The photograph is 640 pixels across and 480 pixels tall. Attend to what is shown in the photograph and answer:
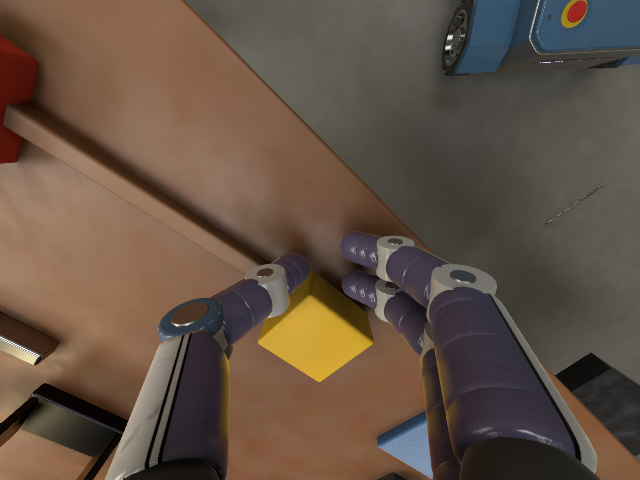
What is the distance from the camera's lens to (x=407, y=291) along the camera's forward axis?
87 millimetres

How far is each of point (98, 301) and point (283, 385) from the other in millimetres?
146

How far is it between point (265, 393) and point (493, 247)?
43.57 inches

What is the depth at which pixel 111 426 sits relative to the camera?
0.649 ft

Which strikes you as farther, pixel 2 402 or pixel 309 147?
pixel 2 402

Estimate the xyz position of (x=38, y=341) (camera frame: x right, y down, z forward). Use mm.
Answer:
(-200, 72, 162)

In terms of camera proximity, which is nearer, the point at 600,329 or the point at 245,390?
the point at 245,390

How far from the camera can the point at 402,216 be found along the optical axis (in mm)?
923

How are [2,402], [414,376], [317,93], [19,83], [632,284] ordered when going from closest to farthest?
1. [19,83]
2. [414,376]
3. [2,402]
4. [317,93]
5. [632,284]

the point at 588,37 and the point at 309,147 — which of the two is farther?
the point at 588,37

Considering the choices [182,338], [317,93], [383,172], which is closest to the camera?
[182,338]

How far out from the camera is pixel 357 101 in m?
0.770

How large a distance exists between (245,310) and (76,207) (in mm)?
125

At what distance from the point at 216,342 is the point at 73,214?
13.3cm

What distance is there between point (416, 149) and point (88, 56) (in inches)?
34.89

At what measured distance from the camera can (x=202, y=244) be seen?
0.126 meters

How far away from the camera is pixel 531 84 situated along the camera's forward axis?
0.741 meters

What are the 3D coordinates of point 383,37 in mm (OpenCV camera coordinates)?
(195, -622, 702)

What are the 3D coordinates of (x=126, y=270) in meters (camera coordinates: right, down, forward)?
(-0.123, 0.019, 0.145)

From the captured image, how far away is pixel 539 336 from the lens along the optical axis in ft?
3.787

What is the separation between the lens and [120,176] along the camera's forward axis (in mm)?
113

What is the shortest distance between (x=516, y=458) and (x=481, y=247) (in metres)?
1.146

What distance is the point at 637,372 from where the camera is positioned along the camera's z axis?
1.239 meters
